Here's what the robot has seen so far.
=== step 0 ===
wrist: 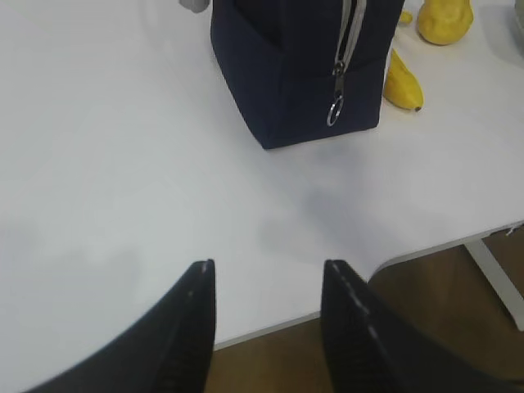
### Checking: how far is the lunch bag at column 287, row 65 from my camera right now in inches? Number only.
14.1

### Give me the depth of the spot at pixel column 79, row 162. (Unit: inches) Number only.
16.3

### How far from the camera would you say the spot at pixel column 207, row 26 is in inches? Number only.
22.4

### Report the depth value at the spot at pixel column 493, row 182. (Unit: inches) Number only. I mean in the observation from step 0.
16.9

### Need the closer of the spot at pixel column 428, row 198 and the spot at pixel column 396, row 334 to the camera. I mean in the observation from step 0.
spot at pixel column 396, row 334

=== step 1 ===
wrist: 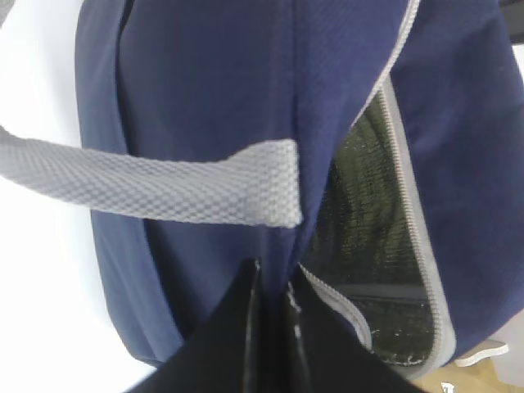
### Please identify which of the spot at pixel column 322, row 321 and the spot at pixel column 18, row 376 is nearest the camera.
spot at pixel column 322, row 321

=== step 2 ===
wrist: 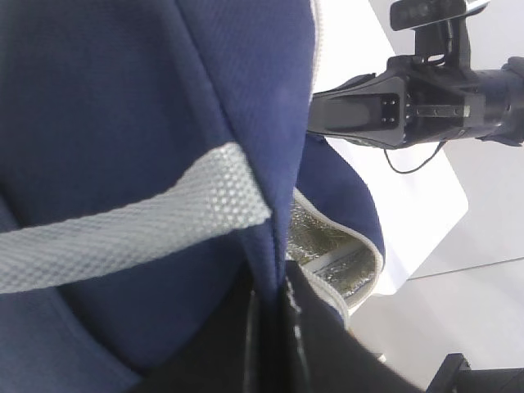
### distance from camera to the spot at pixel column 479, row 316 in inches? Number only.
45.4

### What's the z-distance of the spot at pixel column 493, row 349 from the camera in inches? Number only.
45.8

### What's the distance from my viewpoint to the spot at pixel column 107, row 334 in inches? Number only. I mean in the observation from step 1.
10.2

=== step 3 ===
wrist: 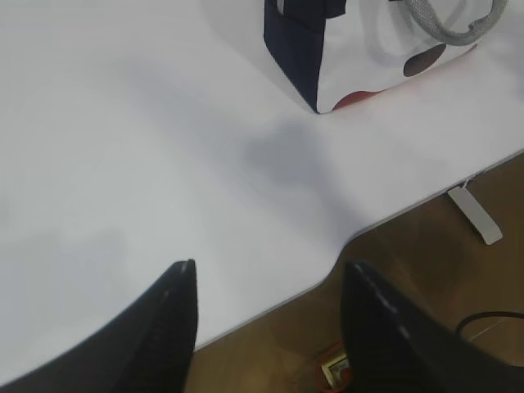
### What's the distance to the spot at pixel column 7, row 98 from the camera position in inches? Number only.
19.1

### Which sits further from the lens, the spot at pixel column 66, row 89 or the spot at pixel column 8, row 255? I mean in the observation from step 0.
spot at pixel column 66, row 89

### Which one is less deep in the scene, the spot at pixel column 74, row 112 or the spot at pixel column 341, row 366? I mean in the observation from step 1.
spot at pixel column 341, row 366

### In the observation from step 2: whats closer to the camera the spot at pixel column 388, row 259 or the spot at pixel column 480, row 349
spot at pixel column 388, row 259

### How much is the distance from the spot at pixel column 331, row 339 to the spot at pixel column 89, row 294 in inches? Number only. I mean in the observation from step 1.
8.9

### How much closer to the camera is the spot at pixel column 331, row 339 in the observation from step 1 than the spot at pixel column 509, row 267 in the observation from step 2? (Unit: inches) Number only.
38.3

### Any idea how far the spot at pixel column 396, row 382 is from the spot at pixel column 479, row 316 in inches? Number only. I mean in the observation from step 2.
50.8

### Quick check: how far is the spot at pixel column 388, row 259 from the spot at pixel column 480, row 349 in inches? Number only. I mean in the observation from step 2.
32.3

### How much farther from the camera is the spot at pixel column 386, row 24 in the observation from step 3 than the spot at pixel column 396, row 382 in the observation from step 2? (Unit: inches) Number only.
12.9

